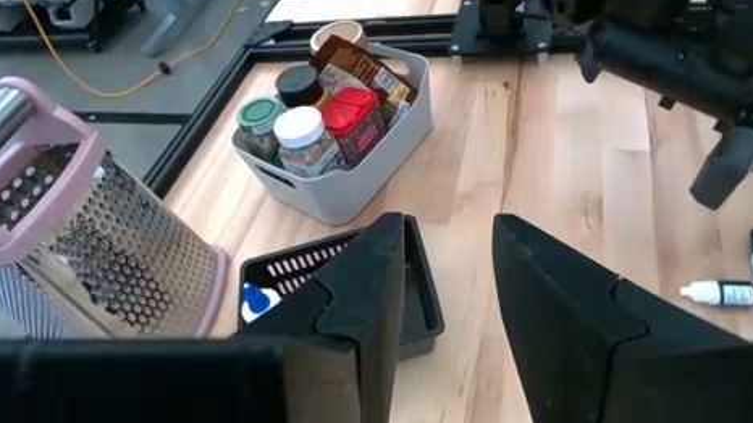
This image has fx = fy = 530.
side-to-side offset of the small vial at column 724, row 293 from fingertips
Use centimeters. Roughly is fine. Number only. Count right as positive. 23
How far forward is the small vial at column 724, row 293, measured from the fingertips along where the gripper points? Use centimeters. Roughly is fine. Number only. 23
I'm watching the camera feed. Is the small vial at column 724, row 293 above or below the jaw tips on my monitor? below
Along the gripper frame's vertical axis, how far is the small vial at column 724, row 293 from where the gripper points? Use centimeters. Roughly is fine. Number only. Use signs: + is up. -18
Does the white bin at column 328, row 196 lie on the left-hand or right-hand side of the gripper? left
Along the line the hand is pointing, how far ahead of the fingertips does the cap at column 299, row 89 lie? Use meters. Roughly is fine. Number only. 0.41
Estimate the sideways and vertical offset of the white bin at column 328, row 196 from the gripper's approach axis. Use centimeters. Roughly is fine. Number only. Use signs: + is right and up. -8, -15
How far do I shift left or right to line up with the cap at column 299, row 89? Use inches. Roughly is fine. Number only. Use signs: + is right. -4
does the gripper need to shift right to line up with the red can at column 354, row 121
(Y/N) N
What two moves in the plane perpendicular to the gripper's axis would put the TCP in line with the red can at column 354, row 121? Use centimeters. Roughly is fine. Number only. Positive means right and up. -6, -9
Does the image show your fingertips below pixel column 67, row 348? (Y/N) N
